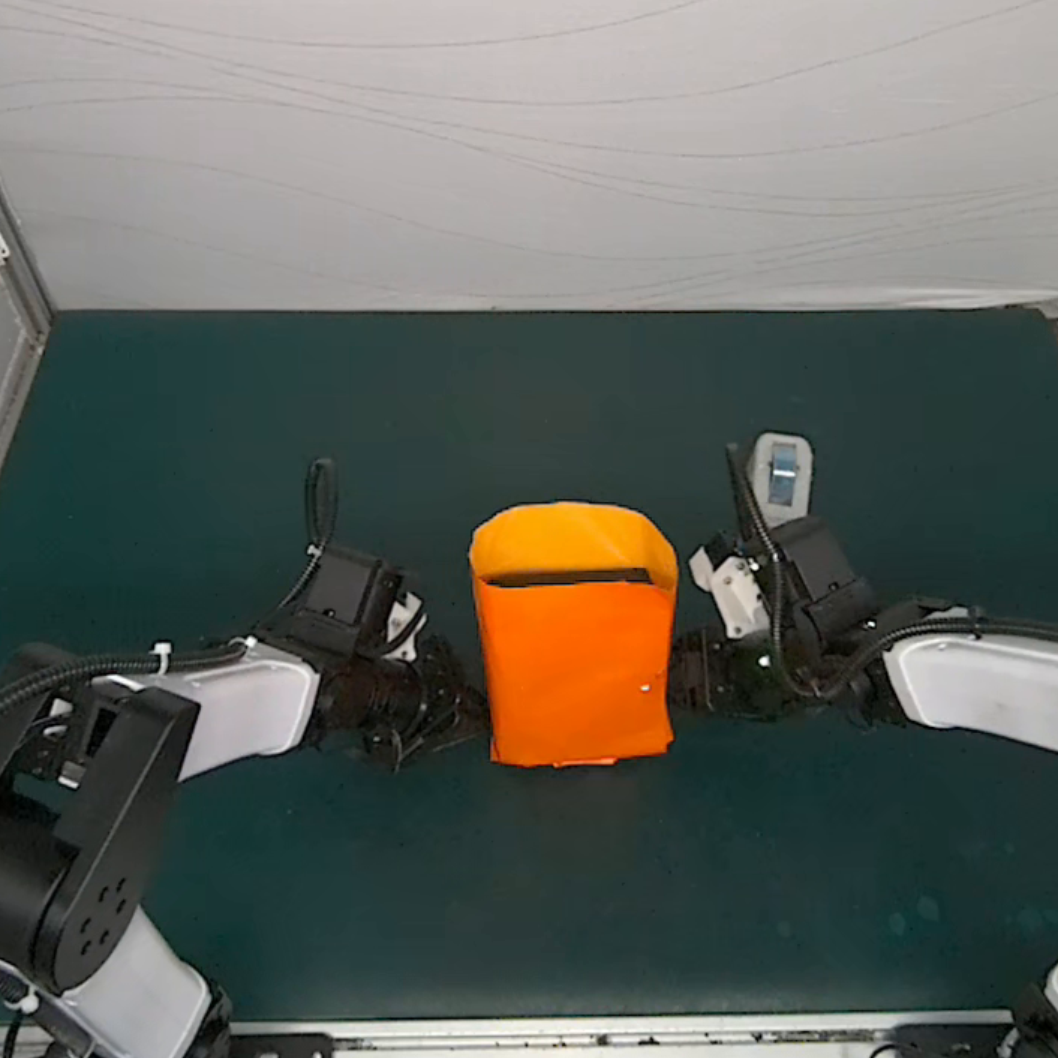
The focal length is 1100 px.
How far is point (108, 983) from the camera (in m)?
0.548
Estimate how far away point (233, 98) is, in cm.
105.3
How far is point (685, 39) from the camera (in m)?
1.008
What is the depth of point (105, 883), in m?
0.463
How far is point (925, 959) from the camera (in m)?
0.823
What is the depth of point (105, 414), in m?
1.173
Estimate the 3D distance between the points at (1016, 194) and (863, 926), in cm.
76.1
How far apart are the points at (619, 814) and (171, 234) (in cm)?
75.6
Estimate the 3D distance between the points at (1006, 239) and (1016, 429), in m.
0.221
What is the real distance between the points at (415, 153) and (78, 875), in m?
0.800
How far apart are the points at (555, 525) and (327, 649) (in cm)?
20.1
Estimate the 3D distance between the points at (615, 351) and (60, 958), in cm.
87.4
